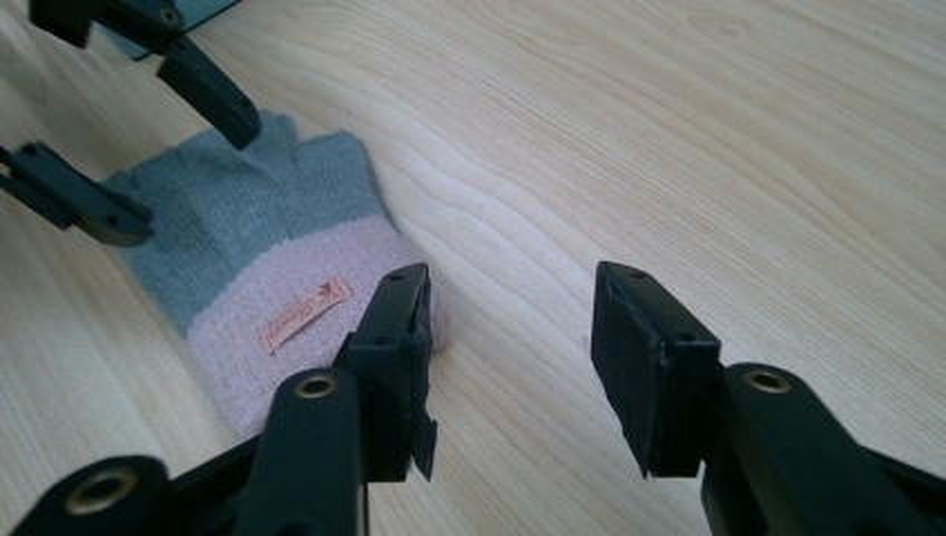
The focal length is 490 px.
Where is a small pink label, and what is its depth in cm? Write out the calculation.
Pixel: (329, 293)
Opposite edges: (264, 341), (345, 282)
Size in the image = √((345 − 264)² + (341 − 282)²) = 100 px
Real size ≈ 3.2 cm
Depth = focal length × real size ÷ size in the image = 490 × 3.2 ÷ 100 = 15.7 cm
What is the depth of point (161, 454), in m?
0.17
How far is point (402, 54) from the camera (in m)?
0.27
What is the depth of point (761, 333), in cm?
18.8
